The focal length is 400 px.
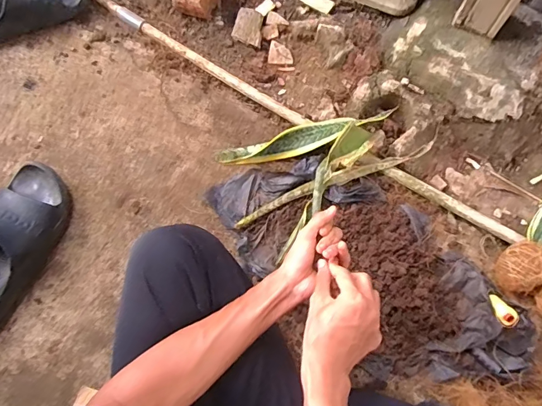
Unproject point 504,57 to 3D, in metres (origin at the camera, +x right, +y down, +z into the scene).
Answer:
(0.413, -0.258, 0.716)

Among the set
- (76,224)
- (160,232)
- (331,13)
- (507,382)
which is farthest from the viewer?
(331,13)

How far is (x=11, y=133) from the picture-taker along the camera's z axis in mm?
796

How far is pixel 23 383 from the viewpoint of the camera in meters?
0.639

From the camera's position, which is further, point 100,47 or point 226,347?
point 100,47

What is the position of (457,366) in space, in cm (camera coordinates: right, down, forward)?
(29.3, 25.7, 63.4)

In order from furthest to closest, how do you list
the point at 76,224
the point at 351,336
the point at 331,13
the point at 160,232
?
1. the point at 331,13
2. the point at 76,224
3. the point at 160,232
4. the point at 351,336

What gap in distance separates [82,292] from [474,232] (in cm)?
69.9

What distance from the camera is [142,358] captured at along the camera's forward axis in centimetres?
43.5

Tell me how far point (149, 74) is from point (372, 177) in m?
0.508

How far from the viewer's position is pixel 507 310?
0.625 m

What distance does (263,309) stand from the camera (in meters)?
0.483

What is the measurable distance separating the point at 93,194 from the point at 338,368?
0.556 metres

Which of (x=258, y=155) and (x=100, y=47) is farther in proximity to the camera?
(x=100, y=47)

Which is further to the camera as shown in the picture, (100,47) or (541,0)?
(100,47)

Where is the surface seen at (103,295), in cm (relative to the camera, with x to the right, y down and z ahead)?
(-29.1, 16.1, 68.1)

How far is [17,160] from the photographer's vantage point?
2.535 feet

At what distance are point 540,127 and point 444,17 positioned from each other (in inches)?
10.64

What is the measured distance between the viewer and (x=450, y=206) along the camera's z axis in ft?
2.358

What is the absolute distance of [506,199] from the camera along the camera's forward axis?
75.2 cm

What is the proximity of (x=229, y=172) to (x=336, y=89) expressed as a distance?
264mm

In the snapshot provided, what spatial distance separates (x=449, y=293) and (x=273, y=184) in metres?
0.356

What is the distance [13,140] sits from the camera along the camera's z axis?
2.593 feet
